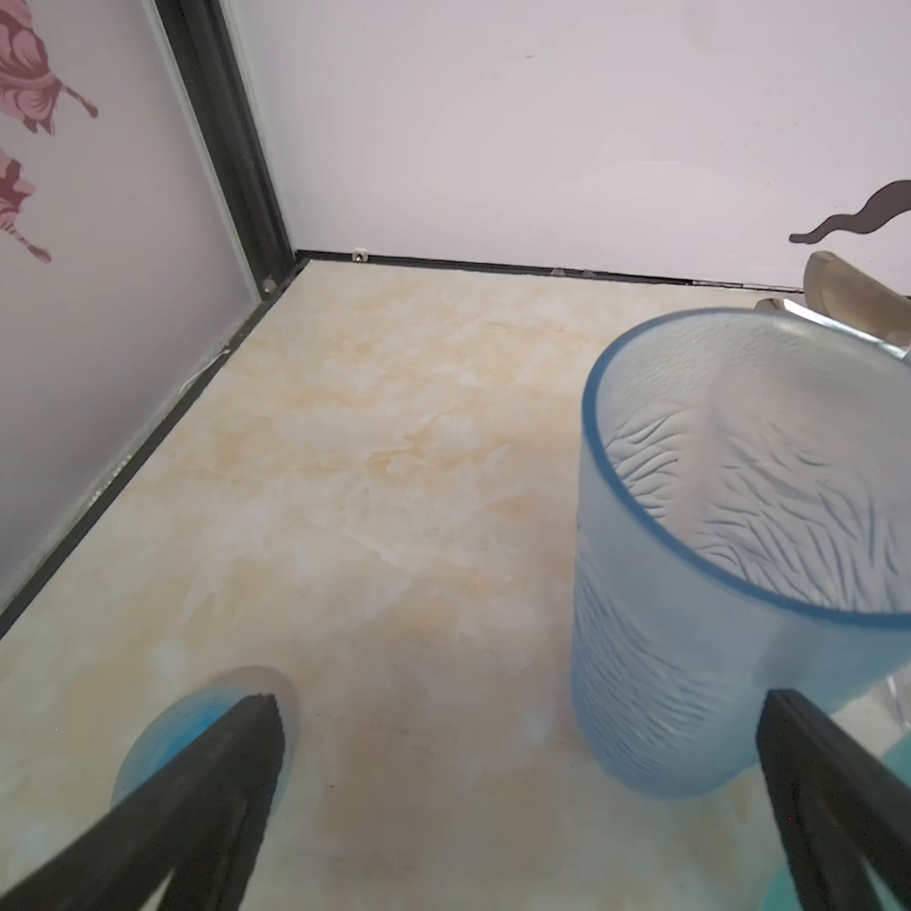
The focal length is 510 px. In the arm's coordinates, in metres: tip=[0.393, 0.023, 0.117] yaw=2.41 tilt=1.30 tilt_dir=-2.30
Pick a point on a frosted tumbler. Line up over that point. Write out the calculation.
Frosted tumbler: pixel (808, 510)
Where the gripper would land: (511, 860)
Gap right in the picture ≈ 0.085 m
Gap up in the picture ≈ 0.057 m
Picture right, in the arm's axes = (cos(yaw), sin(yaw)) = (cos(2.41), sin(2.41)) = (-0.744, 0.668)
Picture up, in the arm's axes = (-sin(yaw), cos(yaw)) = (-0.668, -0.744)
Move = gap right · picture right + gap up · picture up = 0.085 · (-0.744, 0.668) + 0.057 · (-0.668, -0.744) = (-0.101, 0.014) m
Goal = tip + move = (0.393, 0.023) + (-0.101, 0.014) = (0.292, 0.037) m
Length of the move = √((-0.101)² + 0.014²) = 0.102 m
Already lined up (within 0.02 m)? 0.102 ≥ 0.02, so no
